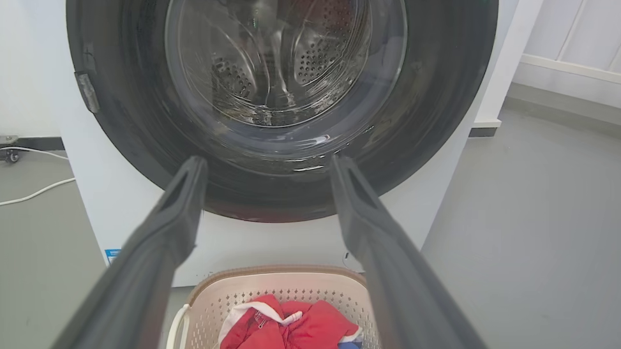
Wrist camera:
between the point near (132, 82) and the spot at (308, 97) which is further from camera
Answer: the spot at (308, 97)
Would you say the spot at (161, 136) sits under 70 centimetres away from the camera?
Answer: yes
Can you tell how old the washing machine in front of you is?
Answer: No, I can't tell the machine's age from this photo.
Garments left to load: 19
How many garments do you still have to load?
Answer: 19 garments
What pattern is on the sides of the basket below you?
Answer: Rows of small holes
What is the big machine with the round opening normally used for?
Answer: Washing clothes
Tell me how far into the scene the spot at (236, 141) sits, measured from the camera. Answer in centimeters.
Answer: 46 centimetres
